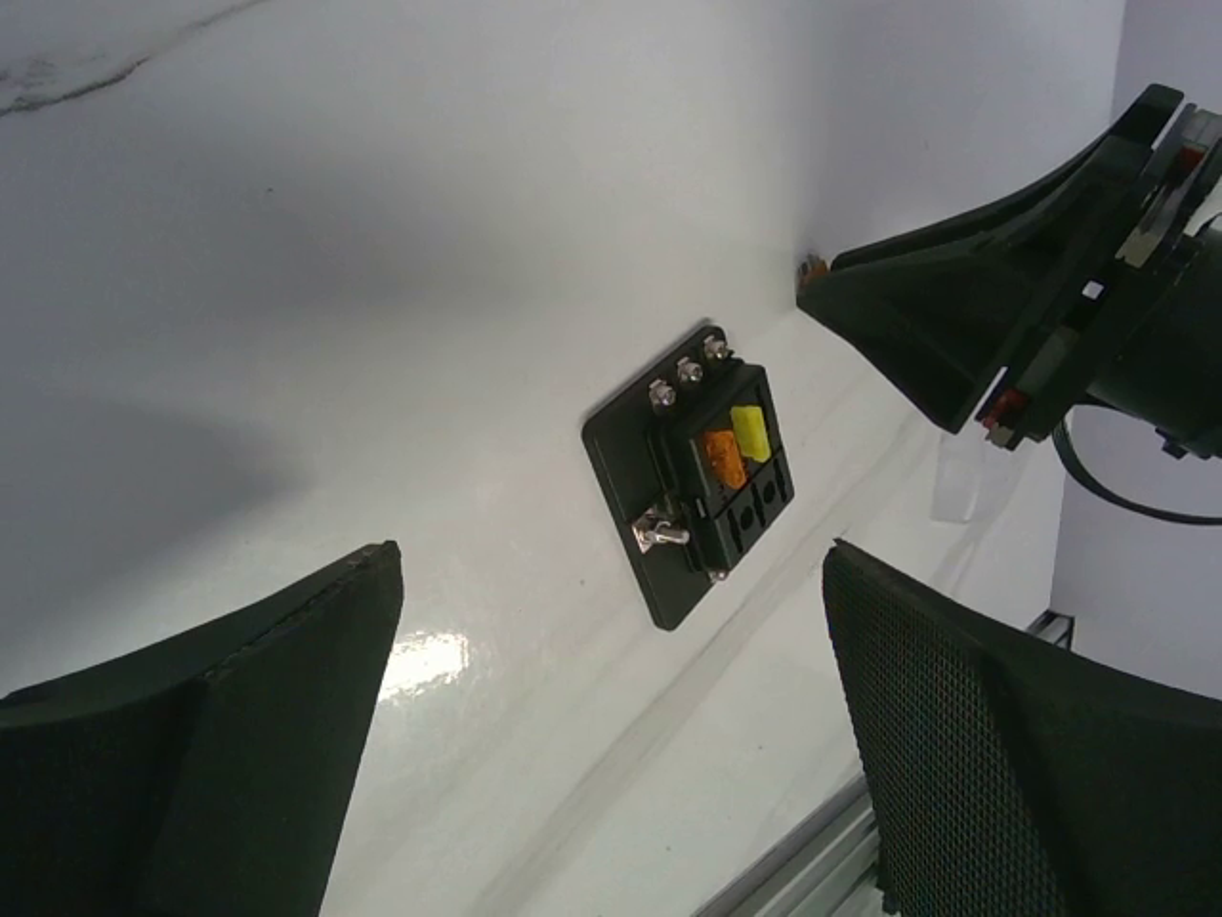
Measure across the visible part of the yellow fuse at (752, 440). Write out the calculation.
Physical span ~ 1.9 cm
Endpoints: (745, 405), (757, 461)
Span in pixels = sqrt((757 - 745)**2 + (461 - 405)**2) = 57 px
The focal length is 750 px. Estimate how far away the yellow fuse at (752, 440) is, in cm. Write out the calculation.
Depth = focal length * physical span / span in pixels = 750 * 1.9 / 57 = 25.0 cm
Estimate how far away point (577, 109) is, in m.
0.207
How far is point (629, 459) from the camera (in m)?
0.234
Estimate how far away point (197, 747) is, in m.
0.079
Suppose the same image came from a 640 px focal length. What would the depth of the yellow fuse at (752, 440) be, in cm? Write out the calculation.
Depth = focal length * physical span / span in pixels = 640 * 1.9 / 57 = 21.3 cm
